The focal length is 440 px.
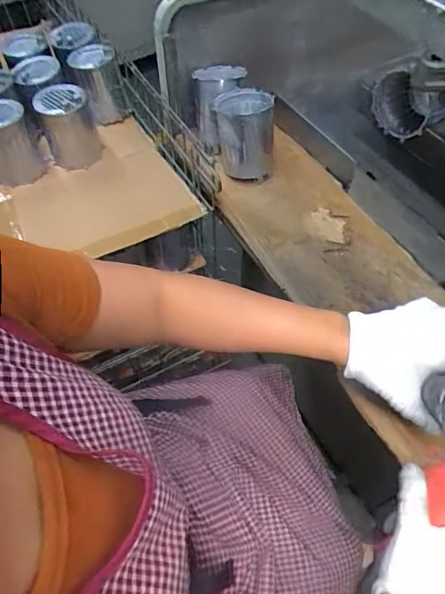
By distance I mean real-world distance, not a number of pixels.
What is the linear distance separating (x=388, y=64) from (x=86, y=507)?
2.040 feet

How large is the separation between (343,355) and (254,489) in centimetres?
24.8

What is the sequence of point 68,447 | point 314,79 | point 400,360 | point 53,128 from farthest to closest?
point 314,79 > point 53,128 > point 400,360 > point 68,447

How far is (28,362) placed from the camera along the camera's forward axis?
299 mm

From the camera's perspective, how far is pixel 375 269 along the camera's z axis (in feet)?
2.102

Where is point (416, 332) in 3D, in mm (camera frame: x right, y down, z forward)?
(198, 36, 447)

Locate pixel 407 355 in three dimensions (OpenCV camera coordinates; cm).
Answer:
(18.5, 5.9, 43.8)

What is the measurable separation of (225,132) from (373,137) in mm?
232

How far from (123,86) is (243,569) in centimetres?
83.2

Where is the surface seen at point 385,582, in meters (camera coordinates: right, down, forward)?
(0.136, 0.238, 0.367)

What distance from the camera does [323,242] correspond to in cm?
67.9

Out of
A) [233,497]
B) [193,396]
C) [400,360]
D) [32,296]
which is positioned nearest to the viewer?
[32,296]

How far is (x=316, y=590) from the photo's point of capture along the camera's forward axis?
546 mm

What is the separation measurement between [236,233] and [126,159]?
29.3 cm

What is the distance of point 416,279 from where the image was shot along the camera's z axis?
2.076 feet

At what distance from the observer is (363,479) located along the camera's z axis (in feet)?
3.583

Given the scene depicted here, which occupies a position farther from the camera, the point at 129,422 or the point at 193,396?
the point at 193,396

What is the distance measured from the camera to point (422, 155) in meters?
0.636

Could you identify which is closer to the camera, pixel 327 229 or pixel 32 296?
pixel 32 296

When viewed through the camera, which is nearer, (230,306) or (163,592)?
(163,592)

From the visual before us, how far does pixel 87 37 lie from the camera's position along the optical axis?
81.5cm

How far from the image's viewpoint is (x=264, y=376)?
803mm

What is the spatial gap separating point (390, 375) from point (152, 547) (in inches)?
10.83
